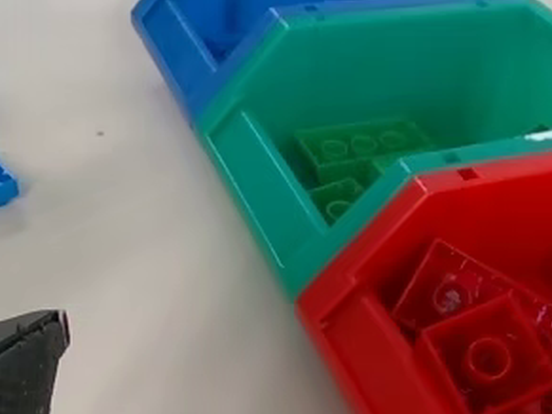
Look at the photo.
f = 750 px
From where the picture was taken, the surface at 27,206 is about thirty-four centimetres away.
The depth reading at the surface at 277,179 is thirty centimetres.
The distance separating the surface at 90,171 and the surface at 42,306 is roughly nine centimetres.
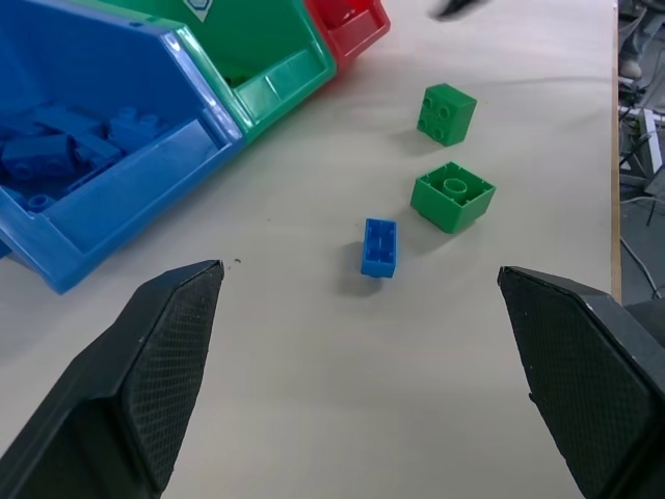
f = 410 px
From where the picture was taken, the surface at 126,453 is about six centimetres away.
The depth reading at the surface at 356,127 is twenty-nine centimetres.
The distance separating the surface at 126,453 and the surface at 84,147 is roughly twenty-three centimetres.
